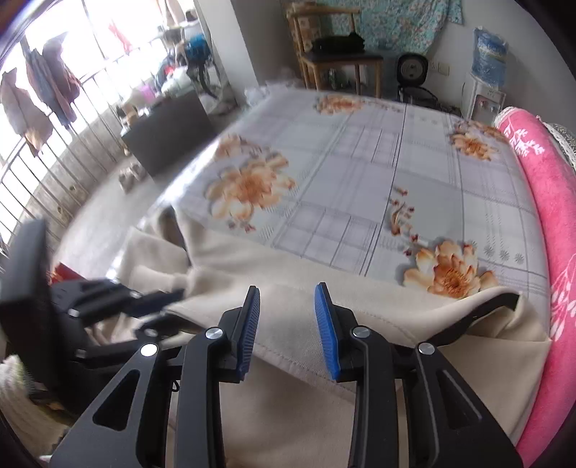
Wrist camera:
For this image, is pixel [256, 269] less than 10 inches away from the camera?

Yes

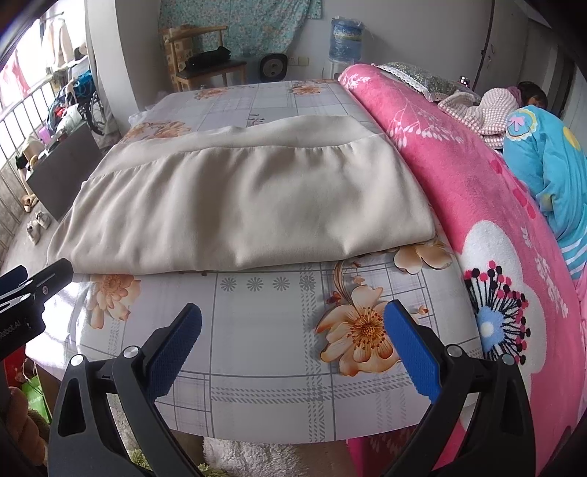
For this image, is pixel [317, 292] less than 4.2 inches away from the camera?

No

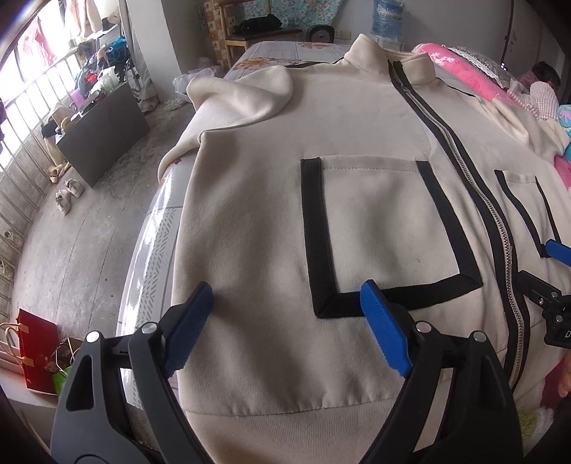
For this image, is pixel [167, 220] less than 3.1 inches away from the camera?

No

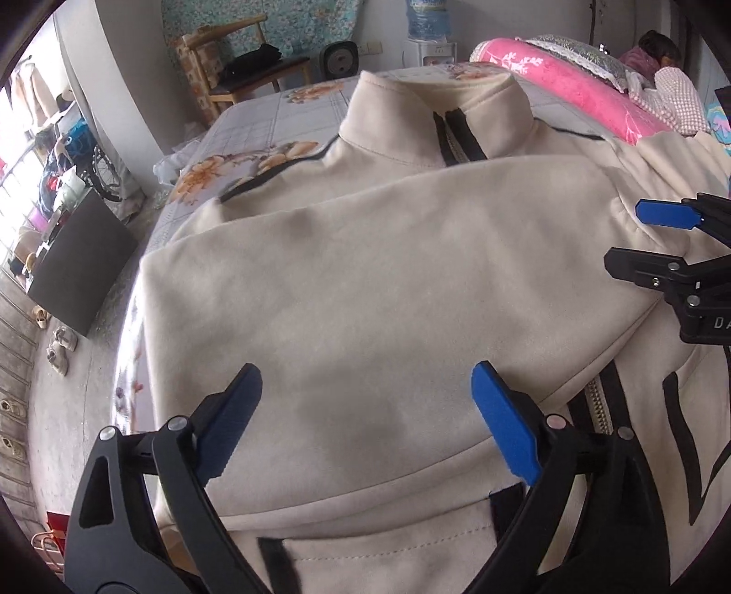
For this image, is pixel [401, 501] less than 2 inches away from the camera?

No

